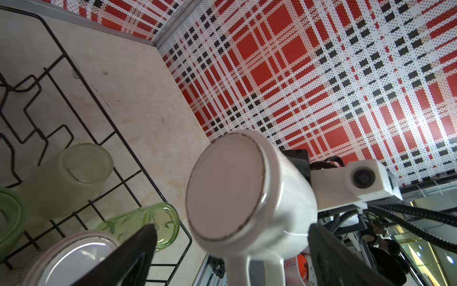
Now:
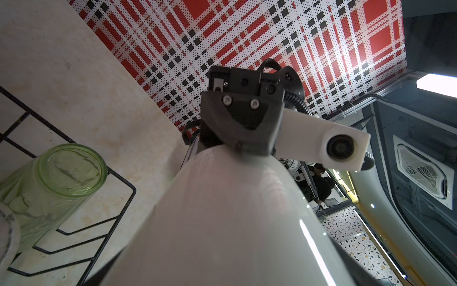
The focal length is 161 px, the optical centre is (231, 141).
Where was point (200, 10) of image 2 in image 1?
[263, 79]
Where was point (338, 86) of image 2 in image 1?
[414, 158]
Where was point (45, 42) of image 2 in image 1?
[154, 105]
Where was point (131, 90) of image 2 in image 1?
[198, 137]
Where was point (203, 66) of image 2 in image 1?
[259, 122]
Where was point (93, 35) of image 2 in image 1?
[181, 95]
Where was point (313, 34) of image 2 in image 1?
[378, 103]
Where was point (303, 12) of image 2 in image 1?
[368, 83]
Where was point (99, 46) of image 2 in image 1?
[183, 103]
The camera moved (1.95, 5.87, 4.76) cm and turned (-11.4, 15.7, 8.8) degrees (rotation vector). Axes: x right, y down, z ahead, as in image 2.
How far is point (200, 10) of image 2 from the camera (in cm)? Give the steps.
Match in image 1: (263, 79)
Lens distortion: small, but non-square pixels can throw off triangulation
Depth by eye ~ 56.2 cm
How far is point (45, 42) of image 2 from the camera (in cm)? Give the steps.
Match in image 1: (154, 105)
Lens distortion: small, but non-square pixels can throw off triangulation
Depth by eye ~ 37.9 cm
